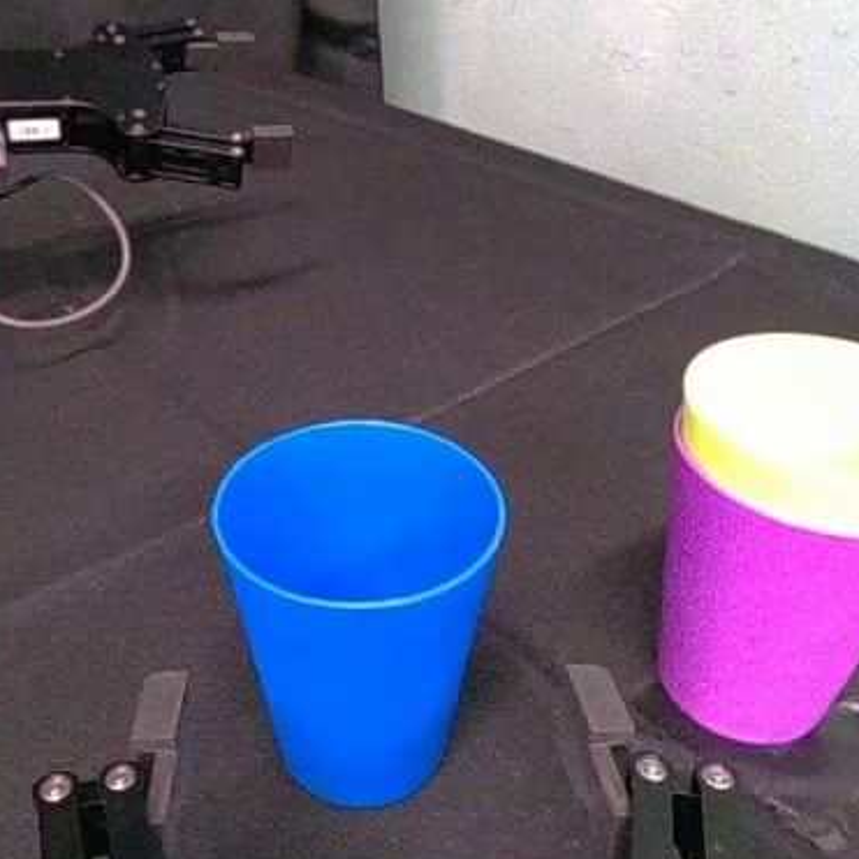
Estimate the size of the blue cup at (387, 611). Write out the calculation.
True size ~ 9.2 cm
Opposite edges: (330, 424), (436, 770)
Apparent size = sqrt((436 - 330)**2 + (770 - 424)**2) = 362 px
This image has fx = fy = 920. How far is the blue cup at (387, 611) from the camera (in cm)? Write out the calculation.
Distance = focal length * true size / apparent size = 920 * 9.2 / 362 = 23.4 cm
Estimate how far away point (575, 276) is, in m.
0.48
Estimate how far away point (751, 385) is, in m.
0.22
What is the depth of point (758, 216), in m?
0.80
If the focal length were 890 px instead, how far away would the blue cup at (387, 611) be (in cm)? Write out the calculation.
Distance = focal length * true size / apparent size = 890 * 9.2 / 362 = 22.6 cm
